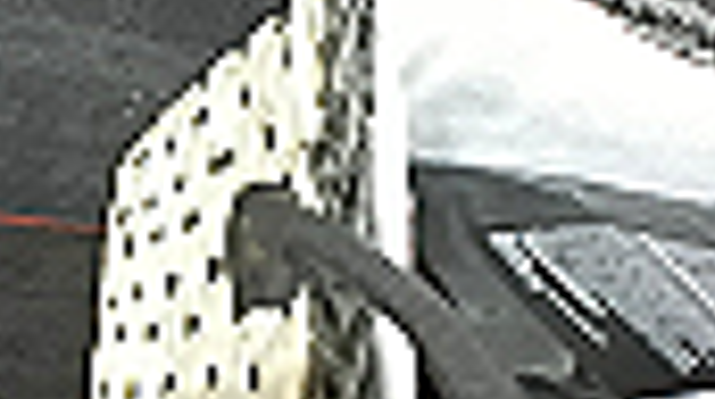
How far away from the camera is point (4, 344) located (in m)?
0.664

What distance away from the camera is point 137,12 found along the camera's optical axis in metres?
0.742

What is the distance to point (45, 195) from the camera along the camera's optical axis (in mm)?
690

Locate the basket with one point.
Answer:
(245, 361)

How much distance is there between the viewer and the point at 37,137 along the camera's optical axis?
69.0cm

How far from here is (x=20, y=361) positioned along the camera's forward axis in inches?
26.35

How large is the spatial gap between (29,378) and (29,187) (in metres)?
0.174

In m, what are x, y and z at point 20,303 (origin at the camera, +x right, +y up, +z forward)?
(-0.304, -0.095, 0.673)

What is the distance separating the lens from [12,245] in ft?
2.208

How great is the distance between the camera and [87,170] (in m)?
0.710

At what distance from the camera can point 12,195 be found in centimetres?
67.6

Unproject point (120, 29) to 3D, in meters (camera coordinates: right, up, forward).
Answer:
(-0.227, 0.163, 0.734)
